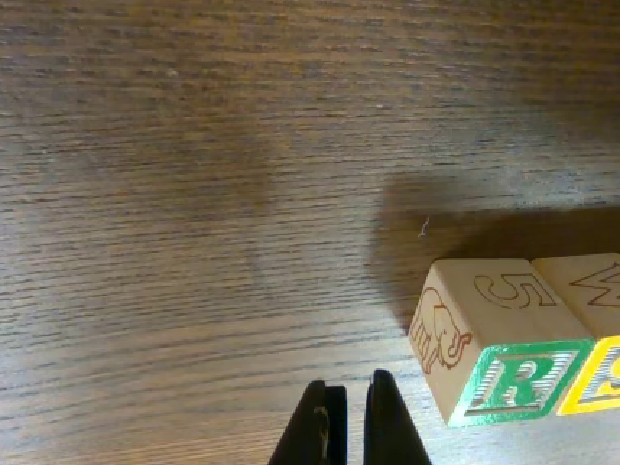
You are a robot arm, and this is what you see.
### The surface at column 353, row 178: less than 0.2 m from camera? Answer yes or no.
Yes

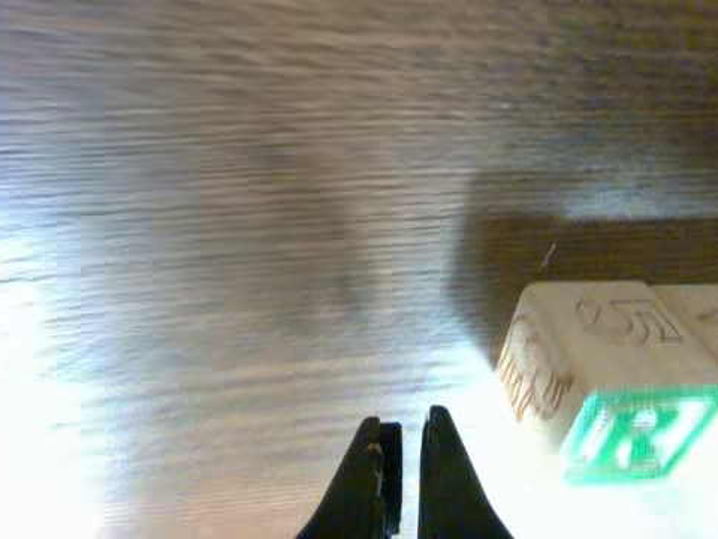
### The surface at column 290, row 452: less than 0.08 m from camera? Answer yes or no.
No

